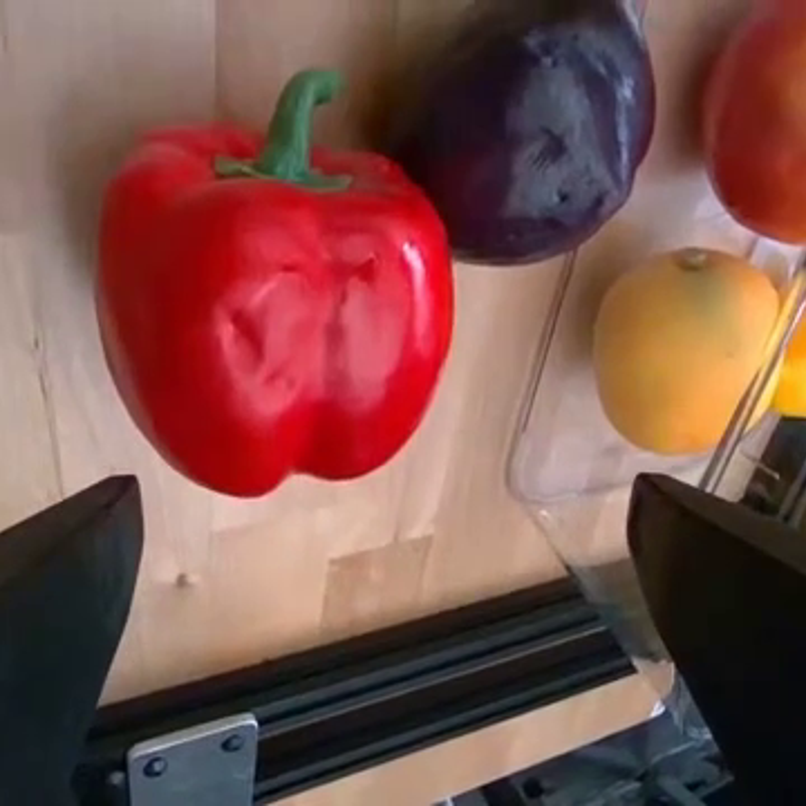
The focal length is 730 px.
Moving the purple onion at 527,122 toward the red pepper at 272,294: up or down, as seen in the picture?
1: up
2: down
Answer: 2
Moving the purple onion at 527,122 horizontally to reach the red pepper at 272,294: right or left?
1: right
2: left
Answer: 2
